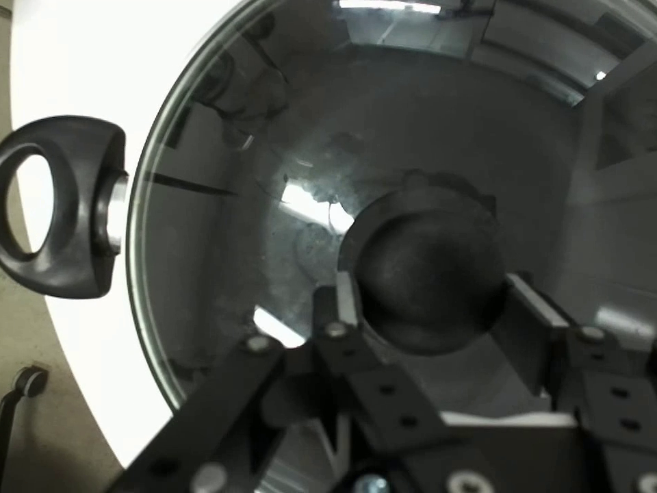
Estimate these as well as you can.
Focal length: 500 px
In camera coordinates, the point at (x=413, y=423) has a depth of 87 millimetres.
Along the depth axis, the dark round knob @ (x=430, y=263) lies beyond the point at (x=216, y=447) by 69 millimetres.
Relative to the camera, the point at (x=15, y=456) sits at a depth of 1157 millimetres.
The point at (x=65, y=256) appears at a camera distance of 223 millimetres.
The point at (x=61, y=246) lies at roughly 221 millimetres from the camera.
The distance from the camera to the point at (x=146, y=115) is 313 millimetres.
